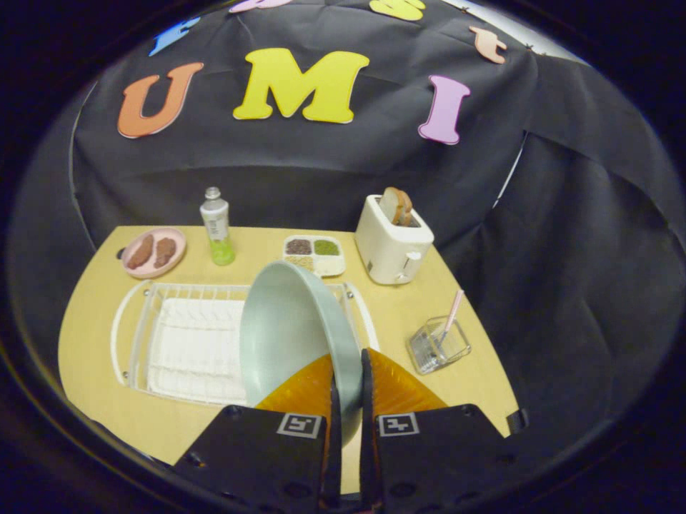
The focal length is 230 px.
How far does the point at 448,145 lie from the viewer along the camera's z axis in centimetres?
67.3

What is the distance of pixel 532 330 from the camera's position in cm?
58.8

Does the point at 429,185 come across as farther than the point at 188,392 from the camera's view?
Yes

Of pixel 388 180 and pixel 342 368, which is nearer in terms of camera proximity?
pixel 342 368

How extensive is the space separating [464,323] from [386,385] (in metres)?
0.54

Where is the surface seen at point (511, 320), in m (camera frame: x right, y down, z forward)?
(0.683, 0.295, 0.712)

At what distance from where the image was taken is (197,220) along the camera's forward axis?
0.71 metres

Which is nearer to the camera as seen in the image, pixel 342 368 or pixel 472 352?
pixel 342 368

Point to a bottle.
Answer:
(216, 226)

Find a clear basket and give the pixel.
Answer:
(438, 346)

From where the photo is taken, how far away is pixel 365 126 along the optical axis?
597 mm

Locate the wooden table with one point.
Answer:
(97, 328)

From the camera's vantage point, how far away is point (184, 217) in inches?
26.77

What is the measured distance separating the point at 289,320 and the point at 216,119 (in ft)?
2.24

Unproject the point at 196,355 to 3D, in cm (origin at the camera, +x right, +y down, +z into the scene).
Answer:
(-27.5, 20.7, 32.3)

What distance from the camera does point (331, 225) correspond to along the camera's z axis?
84.5cm

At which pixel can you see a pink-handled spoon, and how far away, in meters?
[452,314], 0.376 meters

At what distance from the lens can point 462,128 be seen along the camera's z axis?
0.62 meters

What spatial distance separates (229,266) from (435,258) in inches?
25.68

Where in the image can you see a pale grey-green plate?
[290,328]

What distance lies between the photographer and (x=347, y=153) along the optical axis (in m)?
0.66

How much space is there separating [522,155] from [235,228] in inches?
46.70

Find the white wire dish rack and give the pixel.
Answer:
(191, 342)
